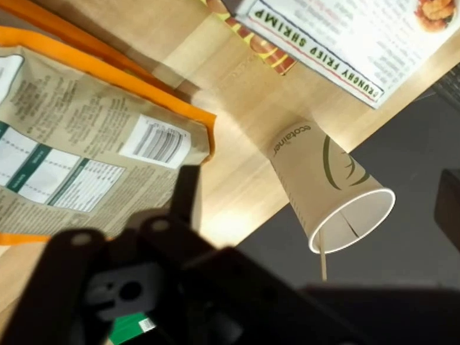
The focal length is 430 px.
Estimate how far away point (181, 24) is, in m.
0.301
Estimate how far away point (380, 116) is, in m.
0.501
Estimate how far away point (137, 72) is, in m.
0.304
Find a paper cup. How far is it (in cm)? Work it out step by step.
Location: (320, 171)
Opposite edges: (269, 148), (367, 234)
Size in the image = √((367 − 269)² + (234 − 148)²) = 130 px
True size ≈ 12.8 cm
Distance = focal length × true size / size in the image = 430 × 12.8 / 130 = 42.3 cm
